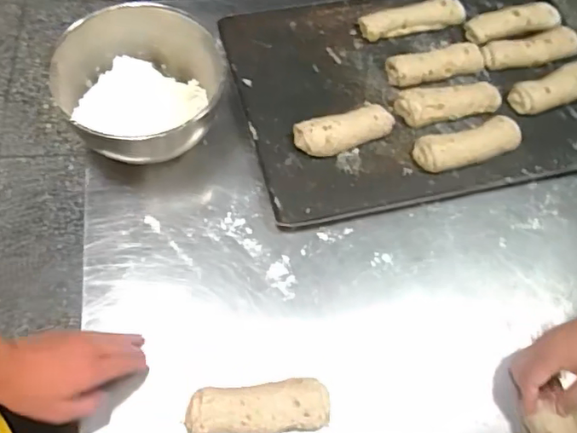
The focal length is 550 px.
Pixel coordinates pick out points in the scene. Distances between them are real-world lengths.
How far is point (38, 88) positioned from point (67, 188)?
391 millimetres

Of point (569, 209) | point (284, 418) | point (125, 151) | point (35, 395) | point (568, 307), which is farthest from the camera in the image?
point (569, 209)

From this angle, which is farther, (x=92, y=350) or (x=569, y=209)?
(x=569, y=209)

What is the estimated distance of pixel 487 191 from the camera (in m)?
0.799

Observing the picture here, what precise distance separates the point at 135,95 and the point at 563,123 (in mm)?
660

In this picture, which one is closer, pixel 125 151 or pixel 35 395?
pixel 35 395

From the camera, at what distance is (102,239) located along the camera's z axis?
697 mm

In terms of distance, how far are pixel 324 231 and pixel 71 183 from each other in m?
1.035

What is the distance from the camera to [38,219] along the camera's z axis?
1.484 m

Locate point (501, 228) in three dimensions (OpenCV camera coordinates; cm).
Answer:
(29.5, 1.6, 78.0)

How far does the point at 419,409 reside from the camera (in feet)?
2.158

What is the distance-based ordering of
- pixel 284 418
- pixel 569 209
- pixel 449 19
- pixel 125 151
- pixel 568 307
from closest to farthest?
pixel 284 418, pixel 125 151, pixel 568 307, pixel 569 209, pixel 449 19

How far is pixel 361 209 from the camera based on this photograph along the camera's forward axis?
0.761m

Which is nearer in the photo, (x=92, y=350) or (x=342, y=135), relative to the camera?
(x=92, y=350)

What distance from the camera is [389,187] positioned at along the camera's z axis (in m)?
0.784

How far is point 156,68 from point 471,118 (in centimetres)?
48.0

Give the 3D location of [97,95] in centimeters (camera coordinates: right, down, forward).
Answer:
(-27.0, -17.2, 76.1)

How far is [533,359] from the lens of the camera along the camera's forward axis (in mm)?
630

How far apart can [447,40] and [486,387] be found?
0.554m

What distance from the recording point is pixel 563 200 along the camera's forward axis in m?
0.814

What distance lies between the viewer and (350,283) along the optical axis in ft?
2.334

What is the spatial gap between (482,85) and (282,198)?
1.224ft

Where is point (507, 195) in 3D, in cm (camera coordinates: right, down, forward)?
(31.1, -3.0, 80.2)
